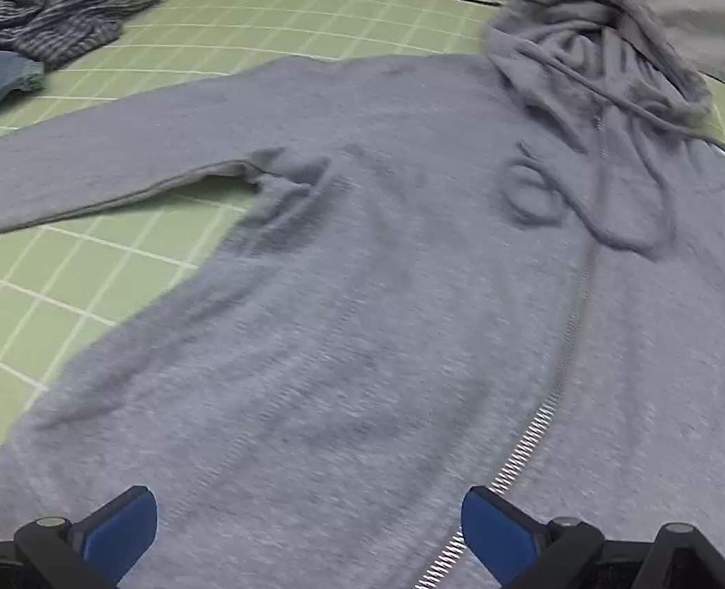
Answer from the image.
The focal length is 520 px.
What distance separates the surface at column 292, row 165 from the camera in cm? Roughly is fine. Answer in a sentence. Along the camera's viewing axis, the surface at column 292, row 165 is 29 cm out.
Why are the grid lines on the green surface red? The grid lines aren't red; they're white.
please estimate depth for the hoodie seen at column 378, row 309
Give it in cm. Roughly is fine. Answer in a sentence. The picture puts the hoodie seen at column 378, row 309 at a depth of 24 cm.
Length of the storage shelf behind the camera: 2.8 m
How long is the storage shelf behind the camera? 2.8 m
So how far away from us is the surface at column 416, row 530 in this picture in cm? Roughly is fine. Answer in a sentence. Seen from the camera, the surface at column 416, row 530 lies at a depth of 18 cm.
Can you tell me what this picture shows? A grey zip-up hoodie is spread out on a green surface with white grid lines, with two blue-padded gripper fingers at the bottom edge and some other fabric in the top left corner.
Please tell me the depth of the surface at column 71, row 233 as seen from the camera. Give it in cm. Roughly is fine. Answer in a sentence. The surface at column 71, row 233 sits 29 cm from the camera.
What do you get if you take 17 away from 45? Taking 17 away from 45 leaves 28.
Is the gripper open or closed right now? The gripper is open, with a wide gap between its fingers.
